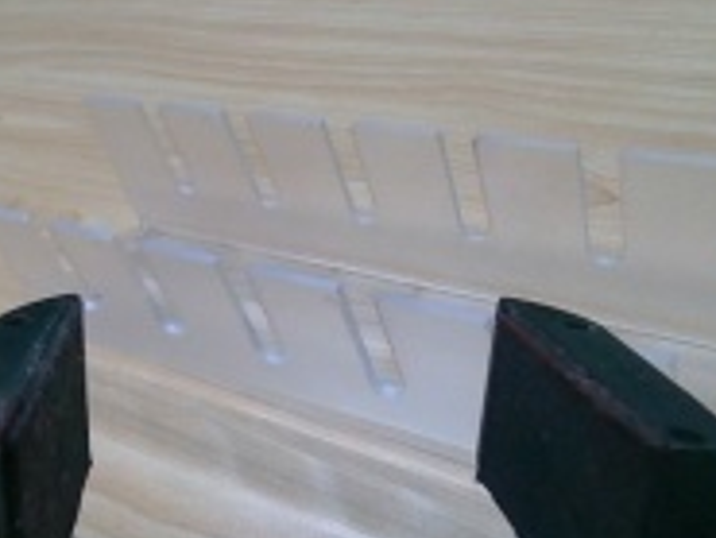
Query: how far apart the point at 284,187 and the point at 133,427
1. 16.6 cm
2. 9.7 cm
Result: 2
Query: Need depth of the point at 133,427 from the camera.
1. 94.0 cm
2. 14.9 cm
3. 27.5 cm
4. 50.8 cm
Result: 3
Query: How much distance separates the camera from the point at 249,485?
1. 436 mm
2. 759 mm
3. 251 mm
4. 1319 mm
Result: 3
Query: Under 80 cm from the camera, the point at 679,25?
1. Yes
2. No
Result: 1
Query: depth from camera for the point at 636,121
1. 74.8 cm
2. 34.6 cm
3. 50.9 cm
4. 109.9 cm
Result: 2
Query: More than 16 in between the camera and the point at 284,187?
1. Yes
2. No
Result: 2
